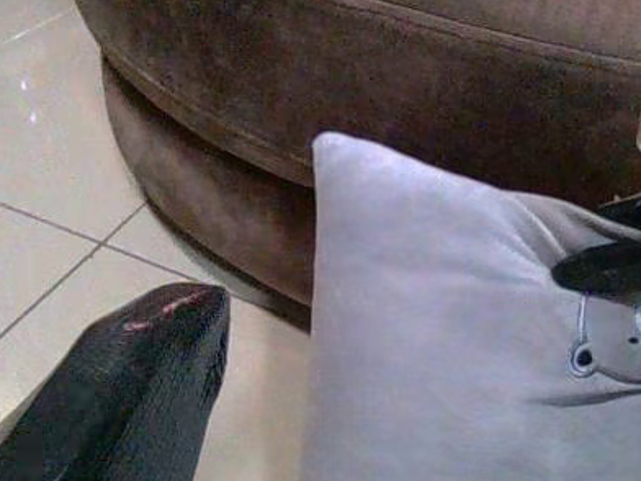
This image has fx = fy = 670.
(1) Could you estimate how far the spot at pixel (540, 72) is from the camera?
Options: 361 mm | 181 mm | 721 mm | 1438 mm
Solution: 361 mm
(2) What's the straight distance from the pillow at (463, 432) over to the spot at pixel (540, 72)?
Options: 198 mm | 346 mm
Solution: 198 mm
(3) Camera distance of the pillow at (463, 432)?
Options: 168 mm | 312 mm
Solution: 312 mm
